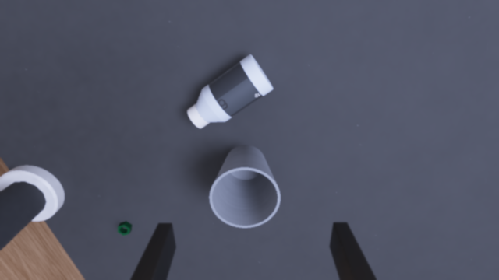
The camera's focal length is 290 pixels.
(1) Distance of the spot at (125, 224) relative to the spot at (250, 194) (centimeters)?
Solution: 21.8 centimetres.
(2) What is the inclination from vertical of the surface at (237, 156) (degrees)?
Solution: 8°.
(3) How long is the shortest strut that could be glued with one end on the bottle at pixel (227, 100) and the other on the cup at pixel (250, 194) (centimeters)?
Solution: 4.6 centimetres.
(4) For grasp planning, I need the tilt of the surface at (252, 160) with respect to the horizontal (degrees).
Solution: 82°.
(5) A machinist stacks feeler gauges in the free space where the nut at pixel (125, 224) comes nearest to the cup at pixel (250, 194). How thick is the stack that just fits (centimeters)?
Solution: 18.6 centimetres.
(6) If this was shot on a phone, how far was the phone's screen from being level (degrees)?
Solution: 22°.
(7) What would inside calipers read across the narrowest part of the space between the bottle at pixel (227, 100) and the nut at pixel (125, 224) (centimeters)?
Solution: 22.1 centimetres.
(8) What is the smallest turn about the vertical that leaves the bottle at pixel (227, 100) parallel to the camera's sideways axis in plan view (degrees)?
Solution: 35°.
